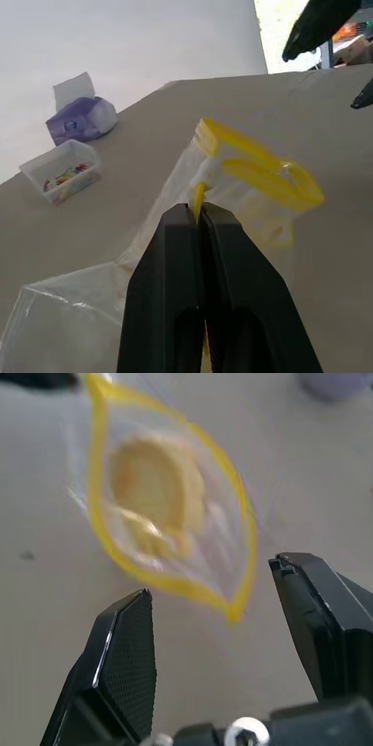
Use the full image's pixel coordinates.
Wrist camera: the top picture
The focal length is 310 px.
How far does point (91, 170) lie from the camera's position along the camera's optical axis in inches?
16.88

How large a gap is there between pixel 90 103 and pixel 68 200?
0.252 m

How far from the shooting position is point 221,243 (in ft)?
0.235

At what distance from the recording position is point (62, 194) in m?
0.412

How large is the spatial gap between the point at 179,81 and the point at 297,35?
623mm

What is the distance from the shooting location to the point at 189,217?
85mm

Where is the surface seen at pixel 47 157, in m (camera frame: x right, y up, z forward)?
(-0.222, 0.047, 0.474)

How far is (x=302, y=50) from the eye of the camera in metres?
0.189

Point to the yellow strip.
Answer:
(257, 168)

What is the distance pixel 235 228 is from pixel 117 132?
21.68 inches

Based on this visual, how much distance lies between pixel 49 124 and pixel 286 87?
1.486 ft

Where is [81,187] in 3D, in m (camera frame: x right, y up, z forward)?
(-0.148, -0.002, 0.426)

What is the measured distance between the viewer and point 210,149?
11.3cm

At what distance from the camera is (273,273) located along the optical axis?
67 mm

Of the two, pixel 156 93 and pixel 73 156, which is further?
pixel 156 93

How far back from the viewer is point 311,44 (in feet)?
0.620
